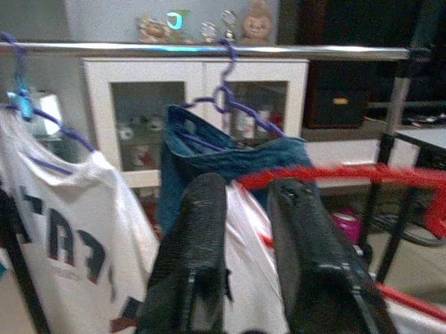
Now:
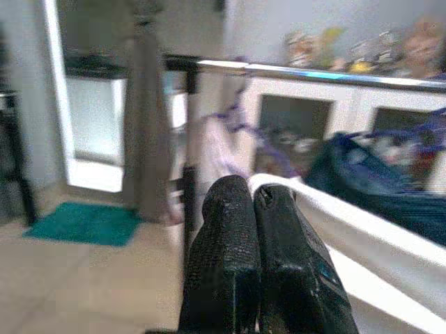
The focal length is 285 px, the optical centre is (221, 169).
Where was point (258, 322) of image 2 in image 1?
on the gripper
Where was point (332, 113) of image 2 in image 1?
[188, 93]
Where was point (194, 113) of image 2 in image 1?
out of view
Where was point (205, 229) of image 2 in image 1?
on the gripper
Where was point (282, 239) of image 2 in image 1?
on the gripper
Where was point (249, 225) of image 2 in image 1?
on the gripper
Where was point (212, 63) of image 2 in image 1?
out of view
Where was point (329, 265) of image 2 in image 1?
on the gripper
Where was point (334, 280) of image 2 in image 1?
on the gripper
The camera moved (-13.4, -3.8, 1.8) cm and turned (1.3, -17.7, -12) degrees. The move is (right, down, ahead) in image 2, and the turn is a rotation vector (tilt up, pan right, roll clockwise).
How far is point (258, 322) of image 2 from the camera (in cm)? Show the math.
Same point in image 1: it moves with the camera, so can't triangulate
Estimated depth: about 6.5 cm
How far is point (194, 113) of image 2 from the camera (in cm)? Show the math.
Same point in image 1: out of view, so can't triangulate
Estimated depth: about 44.8 cm
